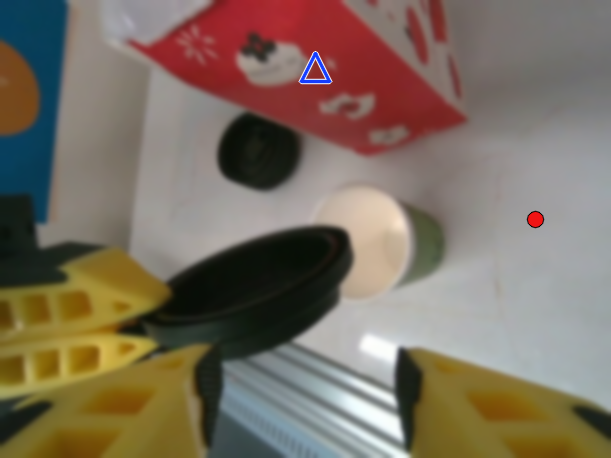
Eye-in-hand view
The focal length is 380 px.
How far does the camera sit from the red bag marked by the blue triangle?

About 218 millimetres.

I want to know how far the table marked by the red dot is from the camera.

About 292 millimetres.

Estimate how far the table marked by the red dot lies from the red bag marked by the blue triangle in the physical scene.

About 209 millimetres.

